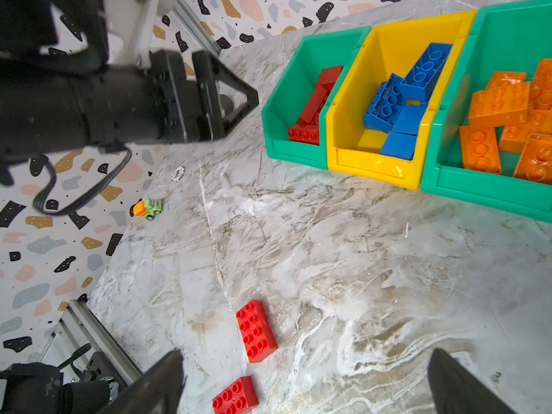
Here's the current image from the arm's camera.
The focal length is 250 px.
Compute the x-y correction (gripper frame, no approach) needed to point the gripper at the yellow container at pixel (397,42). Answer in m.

right 0.115m and up 0.137m

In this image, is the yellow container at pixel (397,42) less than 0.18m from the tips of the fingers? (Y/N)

N

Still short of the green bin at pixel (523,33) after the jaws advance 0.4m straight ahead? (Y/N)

N

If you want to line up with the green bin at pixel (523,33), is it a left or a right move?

right

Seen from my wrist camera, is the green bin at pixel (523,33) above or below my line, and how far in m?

up 0.135m

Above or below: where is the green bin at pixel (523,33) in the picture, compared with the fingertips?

above

